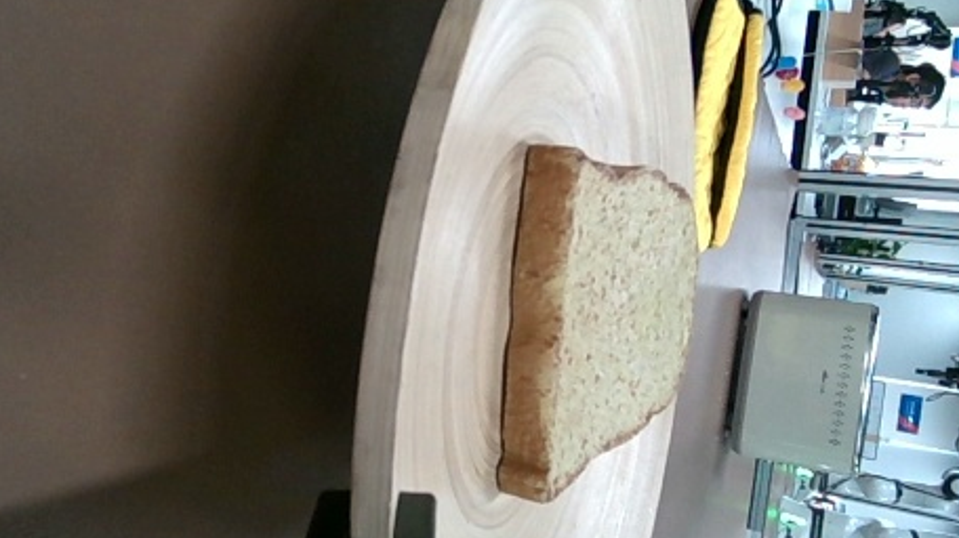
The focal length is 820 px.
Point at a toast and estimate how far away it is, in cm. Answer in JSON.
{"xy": [598, 318], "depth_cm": 24.1}
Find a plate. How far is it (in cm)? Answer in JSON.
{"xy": [472, 297], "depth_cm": 20.8}
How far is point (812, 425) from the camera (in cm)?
113.4
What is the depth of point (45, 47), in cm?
14.9
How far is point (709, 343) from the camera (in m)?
0.948
